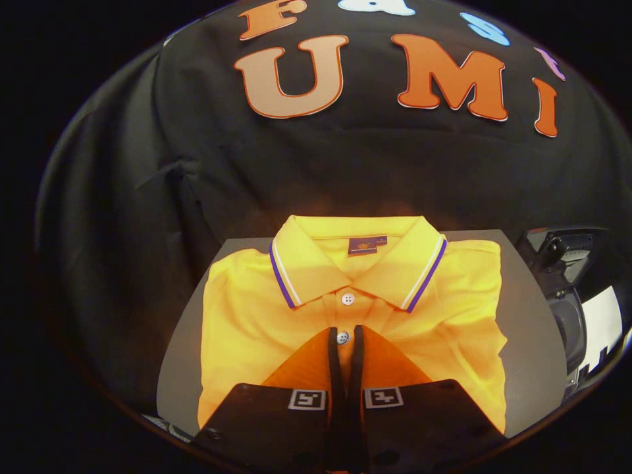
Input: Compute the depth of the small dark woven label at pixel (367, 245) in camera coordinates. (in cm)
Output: Around 22.1 centimeters.
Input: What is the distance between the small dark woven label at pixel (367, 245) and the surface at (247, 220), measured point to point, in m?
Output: It's about 0.600 meters.
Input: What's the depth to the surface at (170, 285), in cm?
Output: Roughly 53.1 centimeters.
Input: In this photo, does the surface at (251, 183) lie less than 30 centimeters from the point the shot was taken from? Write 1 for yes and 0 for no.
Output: 0
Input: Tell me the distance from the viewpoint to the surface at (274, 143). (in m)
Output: Around 0.560 meters.
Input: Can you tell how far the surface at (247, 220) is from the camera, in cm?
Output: 73.3 centimeters or so.
